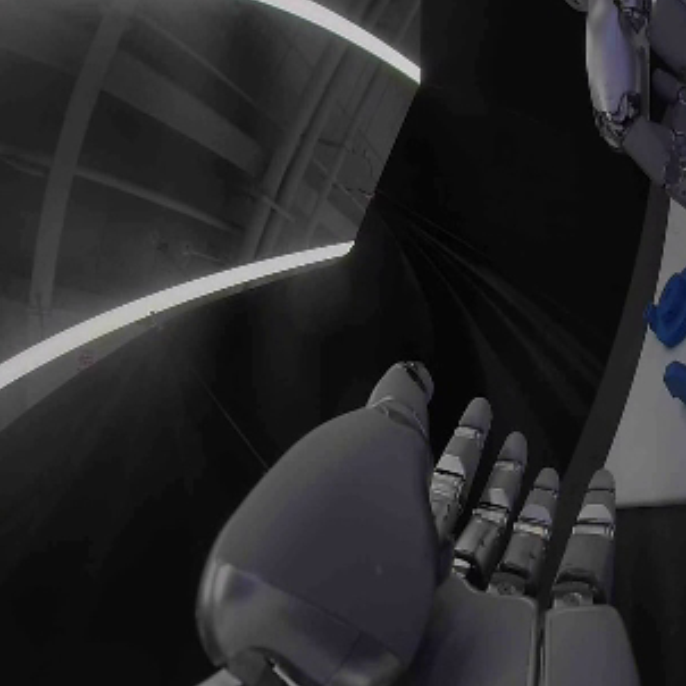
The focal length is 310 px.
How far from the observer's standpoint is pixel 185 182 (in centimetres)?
213.7

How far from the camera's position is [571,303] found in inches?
40.68

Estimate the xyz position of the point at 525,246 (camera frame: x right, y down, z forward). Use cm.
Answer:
(76.1, -34.5, 116.1)

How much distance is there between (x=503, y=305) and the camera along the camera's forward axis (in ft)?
3.653

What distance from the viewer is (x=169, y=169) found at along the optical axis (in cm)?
199.1

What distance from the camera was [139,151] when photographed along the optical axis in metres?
1.757

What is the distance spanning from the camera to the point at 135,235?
2.062 metres

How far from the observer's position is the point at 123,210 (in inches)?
74.77

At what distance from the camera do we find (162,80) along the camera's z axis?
1576mm

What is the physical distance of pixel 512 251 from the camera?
3.925ft
